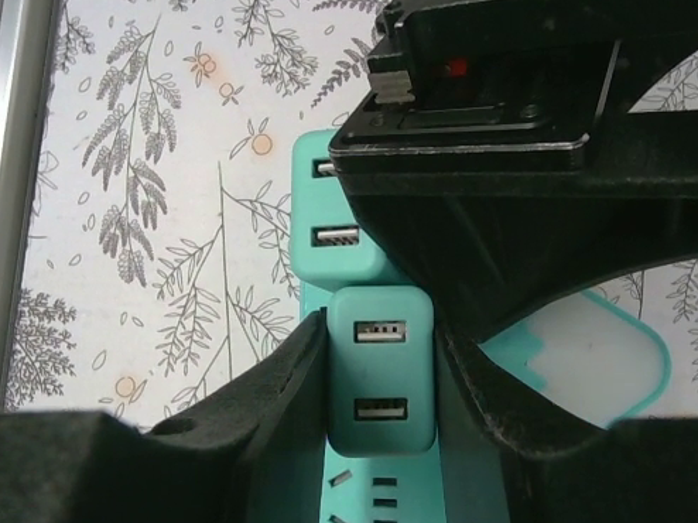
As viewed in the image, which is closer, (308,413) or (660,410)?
(308,413)

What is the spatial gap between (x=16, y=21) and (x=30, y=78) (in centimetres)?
2.6

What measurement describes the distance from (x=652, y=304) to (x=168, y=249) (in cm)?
19.1

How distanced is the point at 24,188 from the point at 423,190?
0.191 m

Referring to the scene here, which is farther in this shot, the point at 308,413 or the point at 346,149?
the point at 346,149

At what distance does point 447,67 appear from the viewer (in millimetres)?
114

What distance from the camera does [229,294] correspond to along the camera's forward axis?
0.219m

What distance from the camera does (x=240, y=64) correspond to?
0.233m

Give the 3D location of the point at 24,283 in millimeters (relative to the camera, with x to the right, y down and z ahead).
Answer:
(-125, 8, 223)

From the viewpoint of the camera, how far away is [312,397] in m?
0.089

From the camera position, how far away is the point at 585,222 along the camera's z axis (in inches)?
4.54

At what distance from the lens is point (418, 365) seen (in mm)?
104

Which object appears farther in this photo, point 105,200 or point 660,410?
point 105,200

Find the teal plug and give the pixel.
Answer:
(380,407)

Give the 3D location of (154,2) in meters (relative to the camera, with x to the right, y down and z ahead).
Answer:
(-0.082, -0.110, 0.239)

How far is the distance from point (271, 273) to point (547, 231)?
12.4 cm

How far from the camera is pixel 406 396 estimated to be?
0.089 m

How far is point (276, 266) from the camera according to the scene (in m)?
0.220
